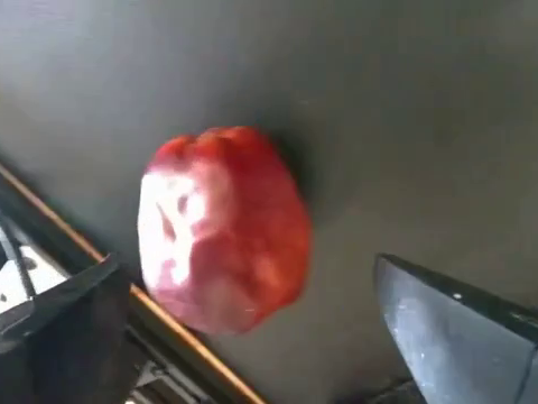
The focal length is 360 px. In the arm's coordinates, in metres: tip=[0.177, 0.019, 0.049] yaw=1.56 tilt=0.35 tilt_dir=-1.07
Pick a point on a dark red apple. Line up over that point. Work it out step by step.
Dark red apple: at (224, 229)
Going straight down, the gripper lands at: (270, 228)
Offset right in the picture: about -0.014 m
Offset up in the picture: about 0.003 m
Picture right, in the arm's axes = (cos(yaw), sin(yaw)) = (cos(1.56), sin(1.56)) = (0.011, 1.000)
Picture up, in the arm's axes = (-sin(yaw), cos(yaw)) = (-1.000, 0.011)
Move = offset right * picture right + offset up * picture up = -0.014 * (0.011, 1.000) + 0.003 * (-1.000, 0.011) = (-0.003, -0.014) m
New position = tip + move = (0.177, 0.019) + (-0.003, -0.014) = (0.174, 0.005) m
Length of the move = sqrt((-0.003)^2 + (-0.014)^2) = 0.014 m
Lined up before the move (within 0.02 m)? 0.014 < 0.02, so yes
